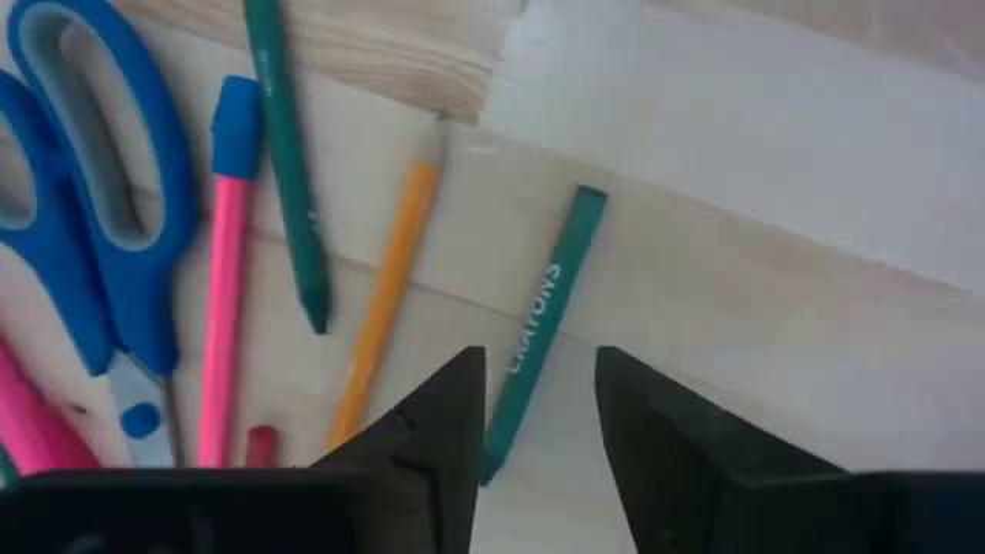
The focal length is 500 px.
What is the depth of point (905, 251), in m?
0.12
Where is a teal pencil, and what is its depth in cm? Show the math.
Location: (542, 314)
Opposite edges: (483, 485), (593, 188)
Size in pixels = √((593 − 483)² + (485 − 188)²) = 317 px
Real size ≈ 8.8 cm
Distance from the camera = focal length × real size / size in pixels = 500 × 8.8 / 317 = 13.9 cm
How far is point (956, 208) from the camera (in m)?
0.12
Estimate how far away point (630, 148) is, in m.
0.12
